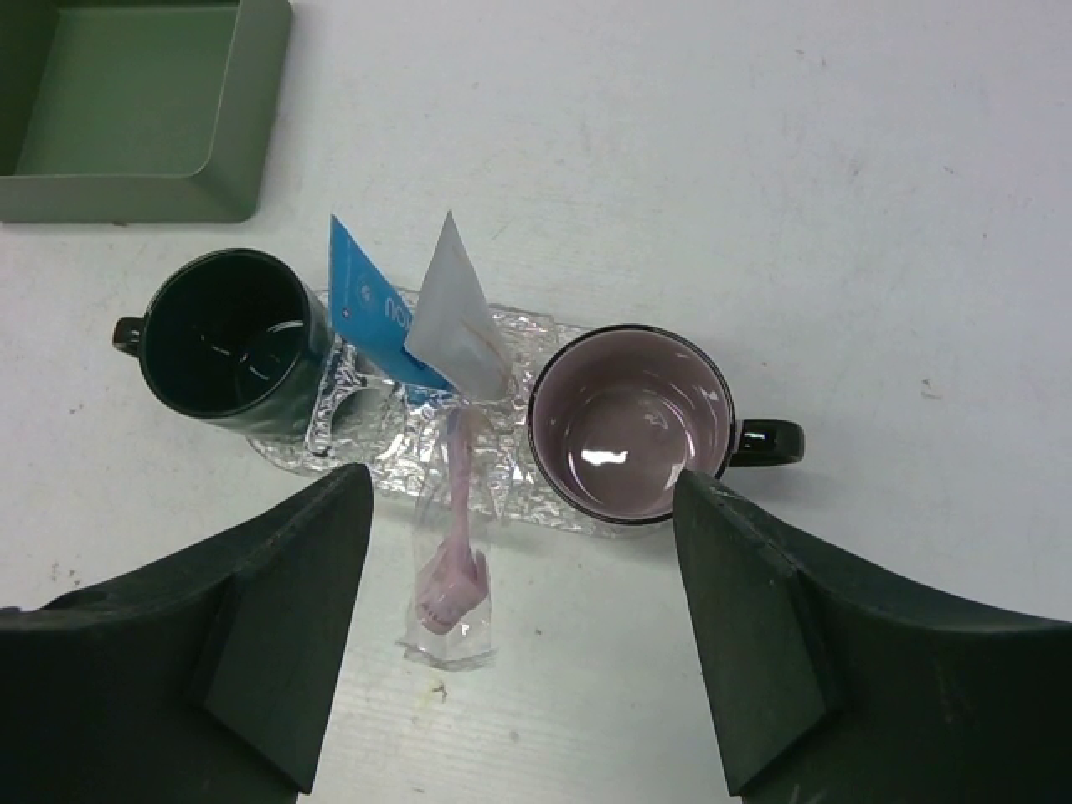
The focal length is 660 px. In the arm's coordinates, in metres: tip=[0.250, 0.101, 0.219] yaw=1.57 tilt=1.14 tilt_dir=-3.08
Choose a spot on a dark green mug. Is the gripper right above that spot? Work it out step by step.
Dark green mug: at (228, 342)
Where the gripper would land: (575, 539)
Gap right in the picture ≈ -0.197 m
Gap up in the picture ≈ 0.111 m
Picture right, in the arm's axes = (cos(yaw), sin(yaw)) = (cos(1.57), sin(1.57)) = (0.001, 1.000)
Picture up, in the arm's axes = (-sin(yaw), cos(yaw)) = (-1.000, 0.001)
Move = gap right × picture right + gap up × picture up = -0.197 × (0.001, 1.000) + 0.111 × (-1.000, 0.001) = (-0.111, -0.197) m
Goal = tip + move = (0.250, 0.101) + (-0.111, -0.197) = (0.139, -0.096) m
Length of the move = √((-0.111)² + (-0.197)²) = 0.226 m
Lined up (within 0.02 m)? 0.226 ≥ 0.02, so no
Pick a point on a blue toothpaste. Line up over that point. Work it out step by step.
Blue toothpaste: at (371, 314)
Where the gripper would land: (575, 539)
Gap right in the picture ≈ -0.073 m
Gap up in the picture ≈ 0.081 m
Picture right, in the arm's axes = (cos(yaw), sin(yaw)) = (cos(1.57), sin(1.57)) = (0.001, 1.000)
Picture up, in the arm's axes = (-sin(yaw), cos(yaw)) = (-1.000, 0.001)
Move = gap right × picture right + gap up × picture up = -0.073 × (0.001, 1.000) + 0.081 × (-1.000, 0.001) = (-0.081, -0.073) m
Goal = tip + move = (0.250, 0.101) + (-0.081, -0.073) = (0.169, 0.028) m
Length of the move = √((-0.081)² + (-0.073)²) = 0.109 m
Lined up to begin with (within 0.02 m)? 0.109 ≥ 0.02, so no
